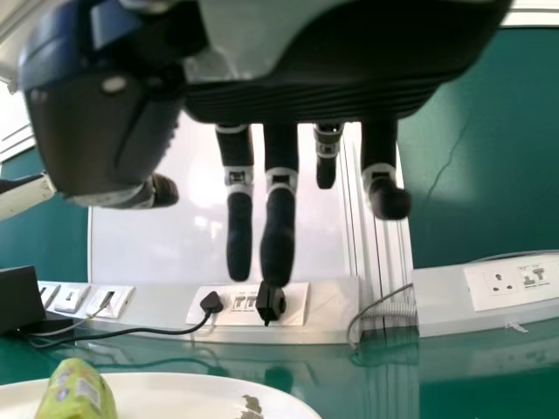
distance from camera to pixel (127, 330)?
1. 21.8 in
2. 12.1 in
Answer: 1
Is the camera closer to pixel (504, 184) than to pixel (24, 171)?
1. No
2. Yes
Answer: 2
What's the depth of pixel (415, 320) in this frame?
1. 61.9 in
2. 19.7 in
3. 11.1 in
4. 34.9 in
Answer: 2
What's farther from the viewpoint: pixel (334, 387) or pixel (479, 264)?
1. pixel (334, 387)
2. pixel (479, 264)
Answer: 2
